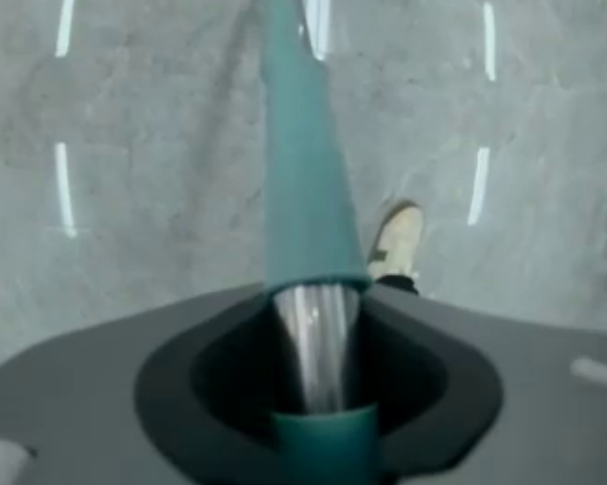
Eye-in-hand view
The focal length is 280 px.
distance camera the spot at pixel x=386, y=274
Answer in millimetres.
620
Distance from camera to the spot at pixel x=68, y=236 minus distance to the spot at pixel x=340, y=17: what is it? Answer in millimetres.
90
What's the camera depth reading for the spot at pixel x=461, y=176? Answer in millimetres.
648
